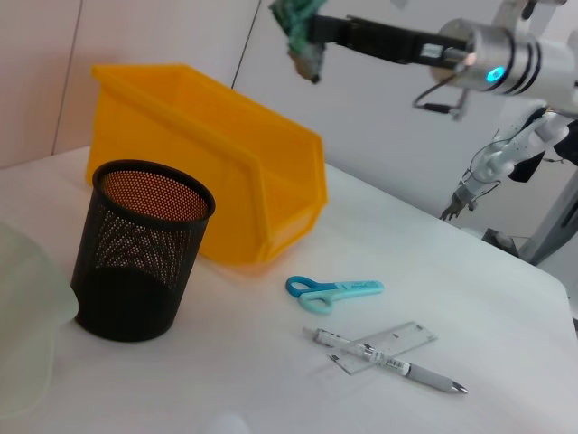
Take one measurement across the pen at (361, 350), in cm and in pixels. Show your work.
Actual size ≈ 15.1 cm
Edges: (304, 328), (467, 392)
Size in pixels = √((467 - 304)² + (392 - 328)²) = 175 px
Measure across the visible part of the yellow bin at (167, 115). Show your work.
Actual size ≈ 24.0 cm
Edges: (97, 108), (314, 223)
Size in pixels = √((314 - 97)² + (223 - 108)²) = 246 px
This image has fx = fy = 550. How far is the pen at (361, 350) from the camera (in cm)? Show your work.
Depth = focal length × actual size / size in pixels = 550 × 15.1 / 175 = 47.5 cm
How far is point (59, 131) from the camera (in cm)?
58.1
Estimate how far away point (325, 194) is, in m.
0.580
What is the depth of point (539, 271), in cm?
80.1
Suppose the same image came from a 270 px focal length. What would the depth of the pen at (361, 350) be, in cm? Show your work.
Depth = focal length × actual size / size in pixels = 270 × 15.1 / 175 = 23.3 cm
